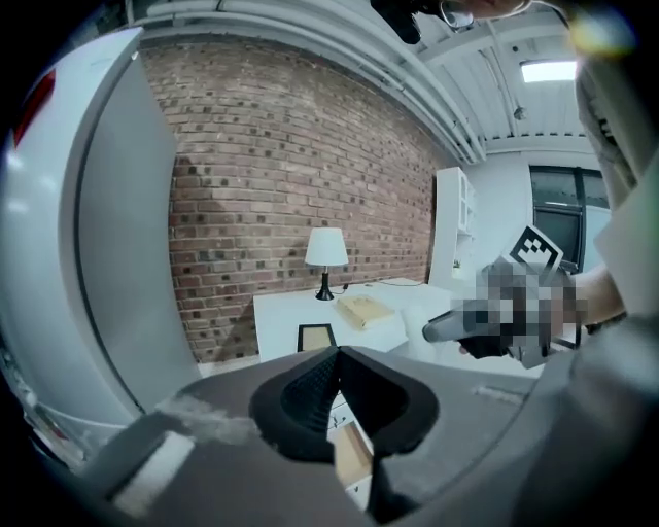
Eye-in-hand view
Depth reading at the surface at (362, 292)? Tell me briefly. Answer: Roughly 91.9 centimetres from the viewpoint.
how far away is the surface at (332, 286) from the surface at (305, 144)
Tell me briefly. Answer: Roughly 88.0 centimetres.
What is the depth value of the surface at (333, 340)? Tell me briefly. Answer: Somewhere near 44.4 centimetres.
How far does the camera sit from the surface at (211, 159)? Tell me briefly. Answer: It's about 53.5 centimetres away.
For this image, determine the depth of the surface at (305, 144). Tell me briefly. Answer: It's 74.3 centimetres away.
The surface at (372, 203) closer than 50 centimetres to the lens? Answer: no
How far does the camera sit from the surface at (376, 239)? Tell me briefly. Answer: Maybe 113.2 centimetres.
